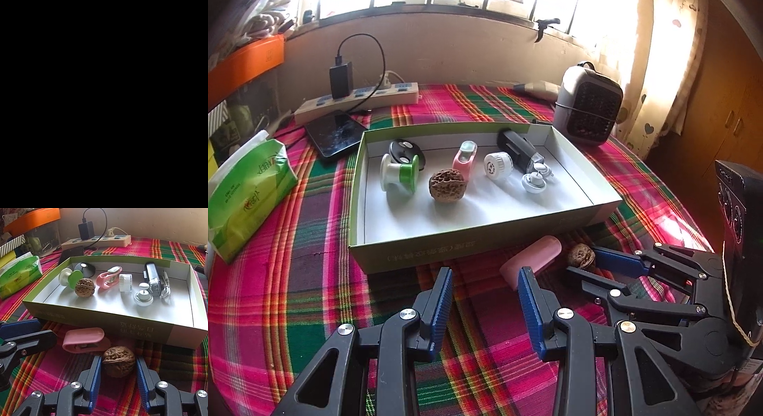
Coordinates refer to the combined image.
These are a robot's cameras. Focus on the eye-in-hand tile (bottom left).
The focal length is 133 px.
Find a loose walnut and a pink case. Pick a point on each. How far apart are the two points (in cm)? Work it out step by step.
Loose walnut: at (118, 368), depth ≈ 10.8 cm
Pink case: at (83, 341), depth ≈ 12.2 cm
Difference across the image ≈ 3.9 cm
Depth difference = 12.2 − 10.8 = 1.4 cm
Straight-line distance = √(difference across the image² + depth difference²) = √(3.9² + 1.4²) = 4.1 cm
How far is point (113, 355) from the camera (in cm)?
11.1
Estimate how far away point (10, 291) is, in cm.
24.1
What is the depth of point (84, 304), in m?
0.190
